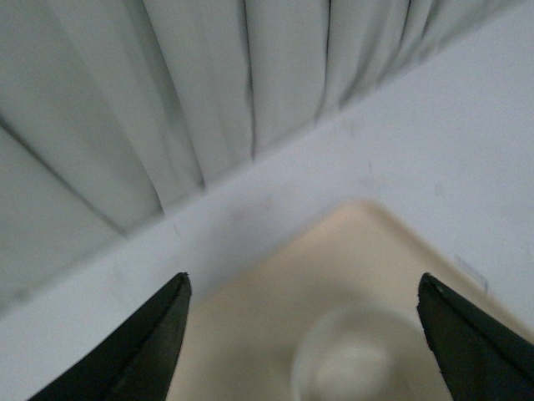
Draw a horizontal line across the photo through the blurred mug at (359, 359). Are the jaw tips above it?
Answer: Yes.
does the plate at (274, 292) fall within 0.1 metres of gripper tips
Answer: No.
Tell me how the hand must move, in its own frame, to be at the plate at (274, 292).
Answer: 0.001 metres left, then 0.153 metres down, then 0.147 metres forward.
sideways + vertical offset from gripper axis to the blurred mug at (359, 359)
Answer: 0.062 metres right, then 0.161 metres down.
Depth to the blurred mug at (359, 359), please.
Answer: 0.255 metres.
